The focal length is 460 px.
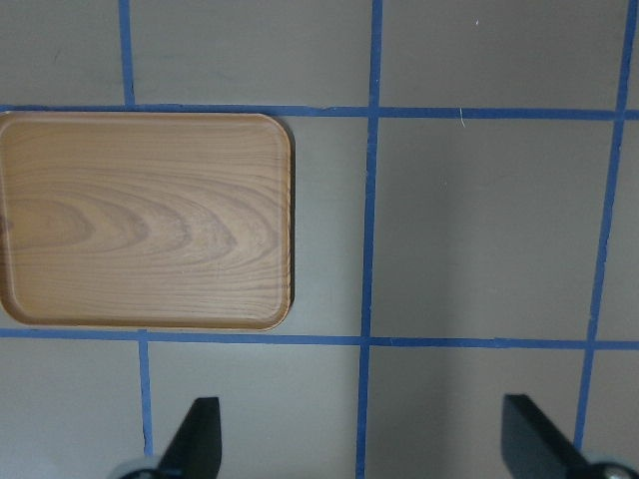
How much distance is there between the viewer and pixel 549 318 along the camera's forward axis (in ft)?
1.611

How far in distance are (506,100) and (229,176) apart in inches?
11.22

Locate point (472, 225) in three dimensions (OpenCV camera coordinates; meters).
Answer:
(0.153, -0.014, 0.475)

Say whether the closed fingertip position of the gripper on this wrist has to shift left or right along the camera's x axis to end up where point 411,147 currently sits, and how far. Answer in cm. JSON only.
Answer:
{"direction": "right", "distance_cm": 7.6}

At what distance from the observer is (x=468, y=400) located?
51.0cm

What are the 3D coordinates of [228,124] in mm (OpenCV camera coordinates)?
(-96, -114, 461)

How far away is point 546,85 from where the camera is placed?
0.449m

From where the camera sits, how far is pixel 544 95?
1.478ft

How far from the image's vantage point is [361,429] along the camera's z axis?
51.9 centimetres

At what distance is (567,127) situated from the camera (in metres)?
0.455

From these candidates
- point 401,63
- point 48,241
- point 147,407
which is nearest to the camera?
point 401,63

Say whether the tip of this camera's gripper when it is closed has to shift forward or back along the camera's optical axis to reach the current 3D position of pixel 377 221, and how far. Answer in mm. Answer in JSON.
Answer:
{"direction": "forward", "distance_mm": 316}

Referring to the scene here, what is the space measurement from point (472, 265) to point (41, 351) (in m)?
0.478

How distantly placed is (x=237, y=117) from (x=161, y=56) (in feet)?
0.306

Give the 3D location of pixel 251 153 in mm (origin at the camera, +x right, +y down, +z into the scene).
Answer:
(-73, -86, 465)

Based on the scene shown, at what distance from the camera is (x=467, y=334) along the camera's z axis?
0.496 meters

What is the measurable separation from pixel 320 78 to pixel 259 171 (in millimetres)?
110

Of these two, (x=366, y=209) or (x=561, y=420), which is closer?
(x=366, y=209)

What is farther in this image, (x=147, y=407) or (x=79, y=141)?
(x=147, y=407)

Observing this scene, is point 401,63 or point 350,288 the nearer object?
point 401,63

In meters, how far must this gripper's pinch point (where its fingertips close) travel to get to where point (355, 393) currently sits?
0.369

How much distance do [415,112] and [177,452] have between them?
1.331 feet

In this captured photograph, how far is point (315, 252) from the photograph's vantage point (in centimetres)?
48.3

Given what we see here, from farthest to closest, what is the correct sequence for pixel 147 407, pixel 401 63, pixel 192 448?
pixel 147 407
pixel 401 63
pixel 192 448

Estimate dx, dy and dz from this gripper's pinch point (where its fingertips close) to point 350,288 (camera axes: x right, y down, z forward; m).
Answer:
(0.017, -0.005, 0.329)

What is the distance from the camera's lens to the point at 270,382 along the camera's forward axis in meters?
0.511

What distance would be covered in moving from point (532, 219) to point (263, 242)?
0.912ft
